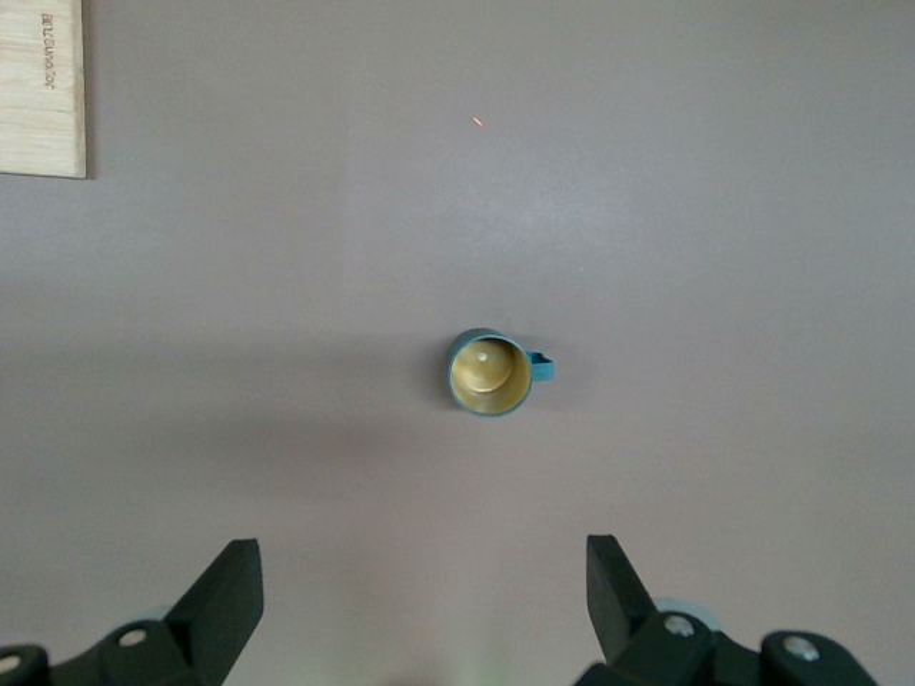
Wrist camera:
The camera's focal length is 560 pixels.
Q: Along the approach axis, how far is the handle ahead of the jaws?
A: 39.0 cm.
Q: How far is the handle displaced sideways from the gripper fingers?
A: Right: 9.4 cm.
